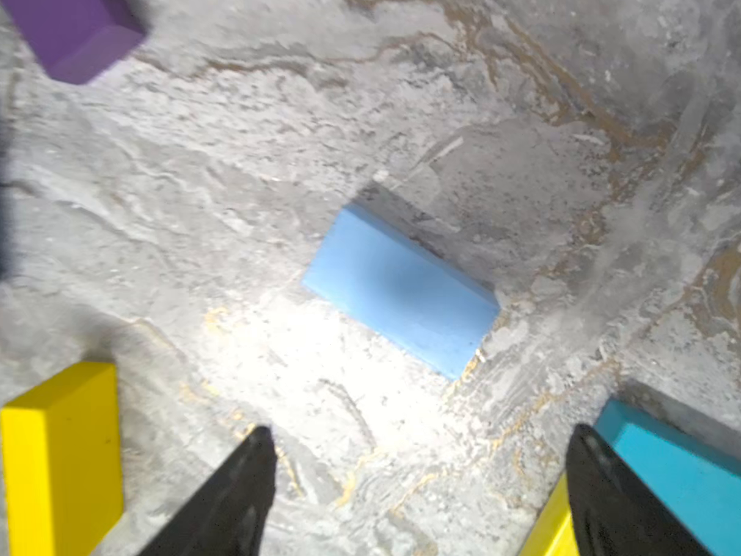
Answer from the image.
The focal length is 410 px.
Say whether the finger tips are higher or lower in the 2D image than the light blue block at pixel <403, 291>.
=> lower
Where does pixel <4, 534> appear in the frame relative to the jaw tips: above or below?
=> below
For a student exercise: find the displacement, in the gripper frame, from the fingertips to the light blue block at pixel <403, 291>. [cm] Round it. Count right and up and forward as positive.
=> -1, +1, +5
